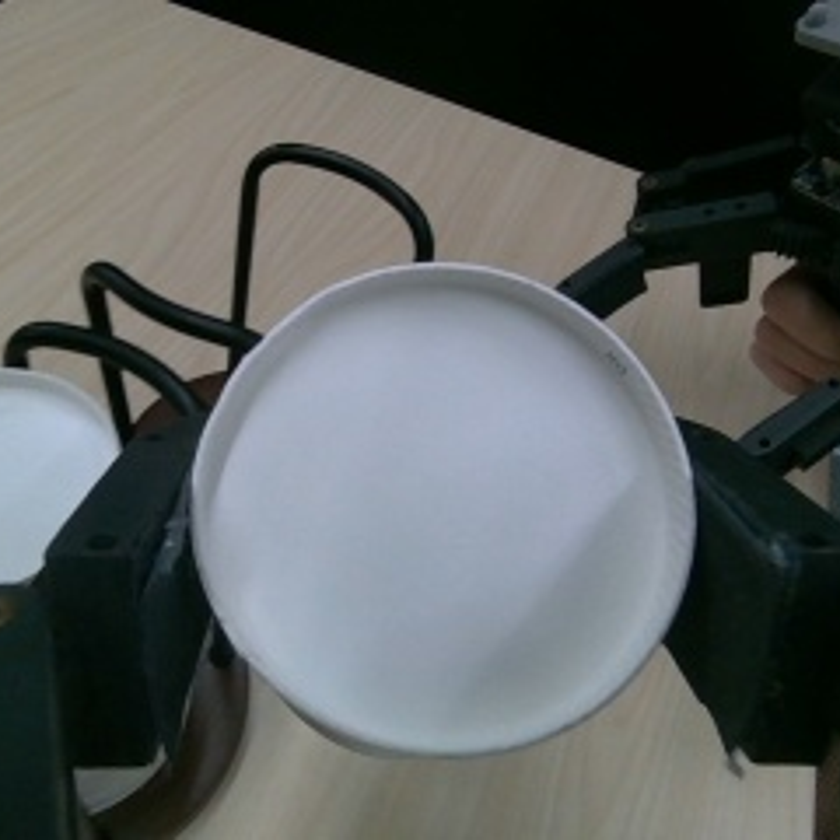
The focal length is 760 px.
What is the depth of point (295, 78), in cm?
52.7
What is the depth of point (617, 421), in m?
0.083
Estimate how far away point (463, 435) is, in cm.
8.3
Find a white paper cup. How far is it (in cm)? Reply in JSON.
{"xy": [446, 498], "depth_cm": 8.2}
